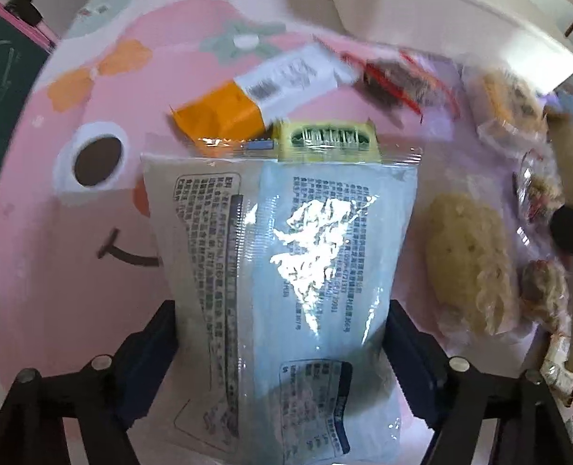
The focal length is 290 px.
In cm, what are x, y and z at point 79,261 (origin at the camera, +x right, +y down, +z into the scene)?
(-12.8, 1.9, 14.6)

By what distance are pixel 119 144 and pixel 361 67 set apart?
180mm

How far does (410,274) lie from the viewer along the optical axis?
16.0cm

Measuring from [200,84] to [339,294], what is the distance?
0.585 feet

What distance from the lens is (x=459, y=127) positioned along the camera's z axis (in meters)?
0.196

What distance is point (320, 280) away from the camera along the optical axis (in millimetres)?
95

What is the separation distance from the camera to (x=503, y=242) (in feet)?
0.428

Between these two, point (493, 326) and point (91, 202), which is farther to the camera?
point (91, 202)

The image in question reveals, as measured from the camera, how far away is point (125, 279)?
146 millimetres

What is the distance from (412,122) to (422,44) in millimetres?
97

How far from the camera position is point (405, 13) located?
171 mm

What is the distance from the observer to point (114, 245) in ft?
0.495

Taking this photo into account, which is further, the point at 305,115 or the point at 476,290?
the point at 305,115

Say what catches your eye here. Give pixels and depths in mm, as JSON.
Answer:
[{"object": "yellow-green packet", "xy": [328, 140], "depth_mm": 158}, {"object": "pink cartoon tablecloth", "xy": [57, 192], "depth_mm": 156}]

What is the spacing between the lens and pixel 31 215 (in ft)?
0.491

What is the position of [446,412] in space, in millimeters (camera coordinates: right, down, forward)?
(42, 47, 57)

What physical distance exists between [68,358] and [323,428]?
0.500 feet

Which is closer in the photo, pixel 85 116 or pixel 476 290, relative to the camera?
pixel 476 290
